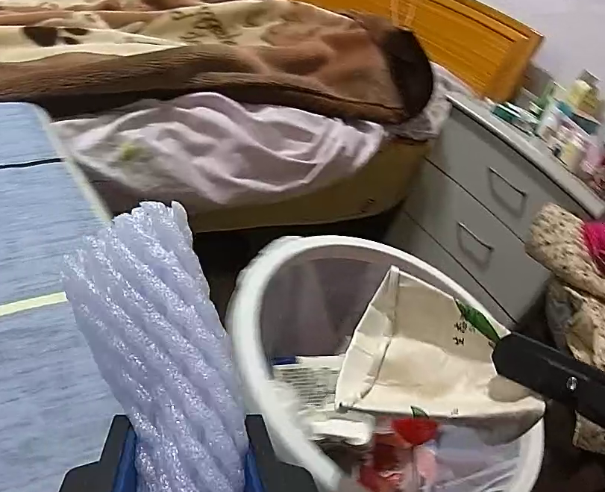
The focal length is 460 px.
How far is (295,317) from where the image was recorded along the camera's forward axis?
0.37 meters

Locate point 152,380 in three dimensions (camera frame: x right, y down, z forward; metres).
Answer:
(-0.035, 0.031, 0.100)

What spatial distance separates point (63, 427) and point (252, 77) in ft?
2.19

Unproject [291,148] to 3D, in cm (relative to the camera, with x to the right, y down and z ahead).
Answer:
(-1.4, -15.7, 73.2)

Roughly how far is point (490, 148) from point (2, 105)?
33.05 inches

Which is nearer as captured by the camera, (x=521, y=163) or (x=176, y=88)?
(x=176, y=88)

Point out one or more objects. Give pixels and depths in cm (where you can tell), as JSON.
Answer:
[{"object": "white foam net sleeve", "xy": [160, 384]}, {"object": "brown blanket", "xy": [122, 40], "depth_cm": 82.4}, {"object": "white trash bin", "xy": [249, 301], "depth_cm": 27.1}]

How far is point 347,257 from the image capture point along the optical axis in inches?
14.61

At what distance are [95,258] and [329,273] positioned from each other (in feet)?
0.87

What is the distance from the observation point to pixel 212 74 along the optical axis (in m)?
0.68

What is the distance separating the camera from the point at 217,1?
1075mm

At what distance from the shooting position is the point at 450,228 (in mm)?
968

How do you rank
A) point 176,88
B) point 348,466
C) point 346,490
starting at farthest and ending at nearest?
1. point 176,88
2. point 348,466
3. point 346,490

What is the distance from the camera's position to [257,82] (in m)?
0.73

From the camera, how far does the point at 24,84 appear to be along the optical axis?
458 mm

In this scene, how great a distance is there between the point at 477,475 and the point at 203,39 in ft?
3.19

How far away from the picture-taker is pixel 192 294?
11.6cm

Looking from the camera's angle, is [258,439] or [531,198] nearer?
[258,439]
